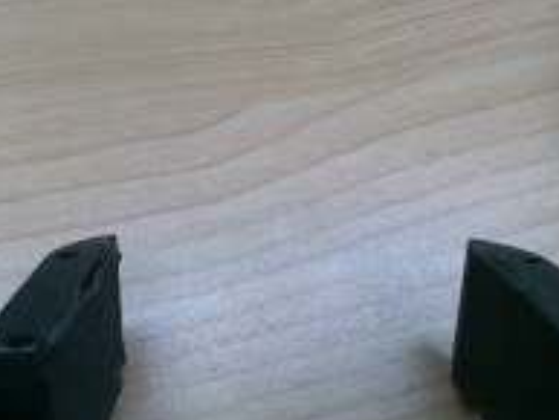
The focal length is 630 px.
Depth-wise, which is further back, the spot at pixel column 279, row 294 or the spot at pixel column 39, row 378?
The spot at pixel column 279, row 294
Depth-wise, which is further back, the spot at pixel column 325, row 201 or the spot at pixel column 470, row 299?
The spot at pixel column 325, row 201
If you stretched a string from the spot at pixel column 279, row 294 straight to the spot at pixel column 325, row 201, how long would it be? Report lengths in centimetres.
About 2cm
How distant is the spot at pixel column 114, row 140 from the spot at pixel column 97, row 210? Report lengths in centimetres.
About 2cm
How far from the camera would you say the spot at pixel column 421, row 331 is? Report lengths in centimetres.
About 11cm
Checking: how far is the spot at pixel column 114, row 140 from my camera right now? Report lengths in centimetres.
About 13cm
For this image, is the spot at pixel column 97, row 210 less than 30cm away from the camera?
Yes
